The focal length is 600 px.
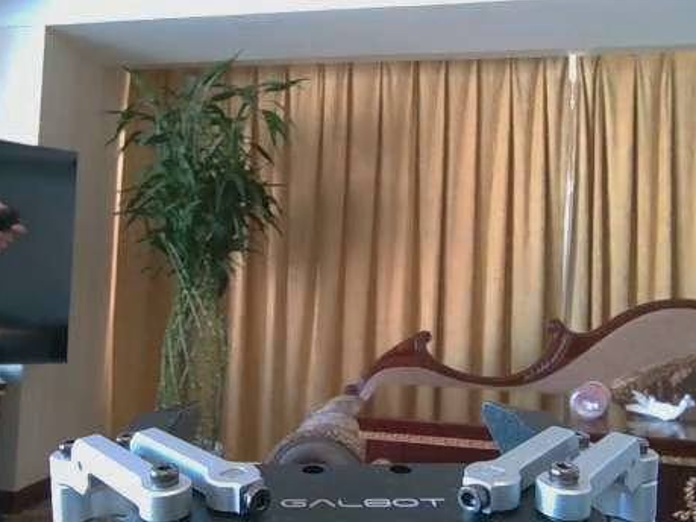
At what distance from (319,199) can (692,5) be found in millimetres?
1906

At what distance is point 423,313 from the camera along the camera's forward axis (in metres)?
3.233

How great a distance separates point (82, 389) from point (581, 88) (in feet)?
10.227

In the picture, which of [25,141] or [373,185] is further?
[373,185]

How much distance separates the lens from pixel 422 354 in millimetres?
2688

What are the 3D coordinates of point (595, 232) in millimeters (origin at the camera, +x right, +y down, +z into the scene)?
(1272, -143, 3158)

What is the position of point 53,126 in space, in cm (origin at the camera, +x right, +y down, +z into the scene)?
(-144.6, -66.0, 285.6)

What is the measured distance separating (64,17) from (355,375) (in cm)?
230.5

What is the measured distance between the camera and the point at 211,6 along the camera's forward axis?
8.717ft

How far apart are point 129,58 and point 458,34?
175.5cm

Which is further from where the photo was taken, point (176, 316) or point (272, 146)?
point (272, 146)

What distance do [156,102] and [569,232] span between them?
2153 millimetres

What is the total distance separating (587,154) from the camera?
10.487 feet

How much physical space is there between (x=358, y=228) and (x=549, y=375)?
127.3 cm

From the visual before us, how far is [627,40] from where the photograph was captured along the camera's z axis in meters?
2.934

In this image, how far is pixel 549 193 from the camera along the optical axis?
125.65 inches

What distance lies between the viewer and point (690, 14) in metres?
2.627

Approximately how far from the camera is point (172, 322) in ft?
8.658

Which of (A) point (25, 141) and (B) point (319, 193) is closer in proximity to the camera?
(A) point (25, 141)

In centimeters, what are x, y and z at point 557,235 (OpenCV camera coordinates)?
(108.4, -12.8, 317.3)

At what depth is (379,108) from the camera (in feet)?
10.995
